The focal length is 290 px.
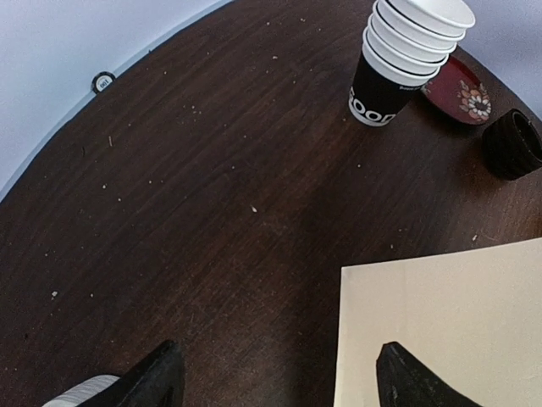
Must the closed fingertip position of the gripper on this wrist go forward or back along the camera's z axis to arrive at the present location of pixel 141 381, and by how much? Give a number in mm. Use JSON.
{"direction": "back", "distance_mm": 28}

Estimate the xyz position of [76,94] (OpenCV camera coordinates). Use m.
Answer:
(-0.301, -0.175, 0.327)

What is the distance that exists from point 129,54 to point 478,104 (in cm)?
56.3

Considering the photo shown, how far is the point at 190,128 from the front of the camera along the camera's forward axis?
1.038 feet

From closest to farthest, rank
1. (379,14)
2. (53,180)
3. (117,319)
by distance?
(379,14), (117,319), (53,180)

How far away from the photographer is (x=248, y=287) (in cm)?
26.8

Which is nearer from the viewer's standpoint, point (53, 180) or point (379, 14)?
point (379, 14)

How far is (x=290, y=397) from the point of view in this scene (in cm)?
23.7

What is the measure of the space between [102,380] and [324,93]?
415mm

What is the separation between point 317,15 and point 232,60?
185 mm

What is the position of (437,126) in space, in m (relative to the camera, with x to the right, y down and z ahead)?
(0.223, -0.120, 0.347)

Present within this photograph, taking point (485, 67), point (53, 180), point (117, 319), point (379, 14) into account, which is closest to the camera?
point (379, 14)

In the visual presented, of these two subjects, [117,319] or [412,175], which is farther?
[412,175]

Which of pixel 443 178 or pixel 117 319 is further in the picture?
pixel 443 178

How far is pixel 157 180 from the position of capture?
0.965ft

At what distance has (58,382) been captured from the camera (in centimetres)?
21.4

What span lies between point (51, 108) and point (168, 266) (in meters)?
0.30

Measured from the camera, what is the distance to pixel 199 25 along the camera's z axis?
37.9 centimetres

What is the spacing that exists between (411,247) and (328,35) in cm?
33.8

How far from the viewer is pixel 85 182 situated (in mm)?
287

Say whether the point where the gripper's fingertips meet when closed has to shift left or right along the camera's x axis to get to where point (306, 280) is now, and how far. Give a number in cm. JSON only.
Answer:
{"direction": "right", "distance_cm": 2.6}

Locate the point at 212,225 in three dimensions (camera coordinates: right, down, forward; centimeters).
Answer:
(-6.6, 1.3, 28.4)

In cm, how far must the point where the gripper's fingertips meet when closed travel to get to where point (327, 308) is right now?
18.4

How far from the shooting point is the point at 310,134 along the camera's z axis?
0.32m

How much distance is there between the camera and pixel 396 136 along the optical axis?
0.33 meters

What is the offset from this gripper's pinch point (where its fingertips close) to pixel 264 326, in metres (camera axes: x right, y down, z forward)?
(-0.014, 0.056, 0.164)

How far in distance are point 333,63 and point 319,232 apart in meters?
0.25
